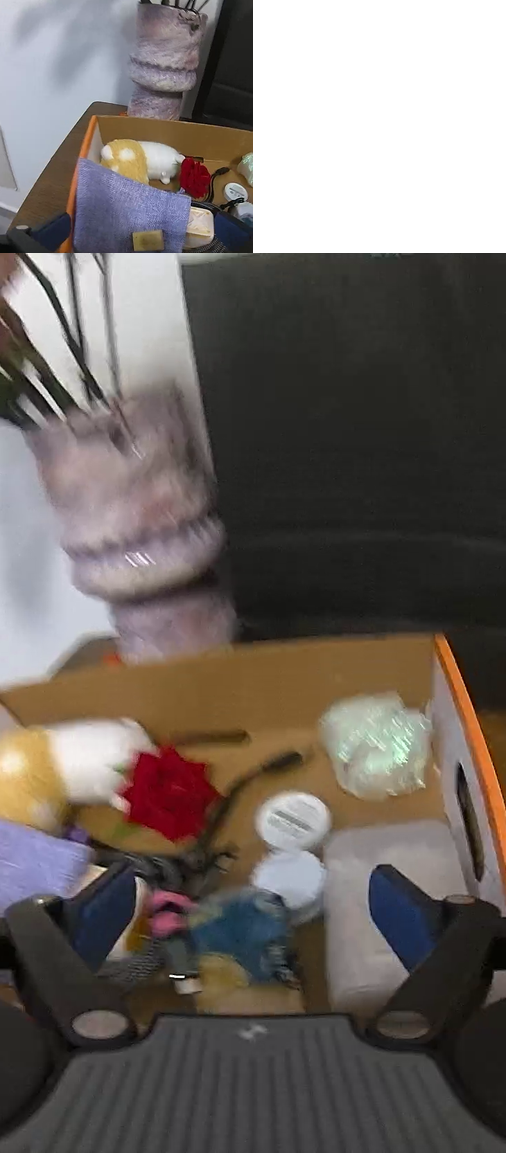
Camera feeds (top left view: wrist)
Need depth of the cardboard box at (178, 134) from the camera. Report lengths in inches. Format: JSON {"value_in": 13.9}
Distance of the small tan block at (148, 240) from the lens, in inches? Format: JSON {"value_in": 8.4}
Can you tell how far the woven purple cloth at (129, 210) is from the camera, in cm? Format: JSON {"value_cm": 23.9}
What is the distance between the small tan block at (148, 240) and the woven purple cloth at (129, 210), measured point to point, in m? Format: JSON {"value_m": 0.041}
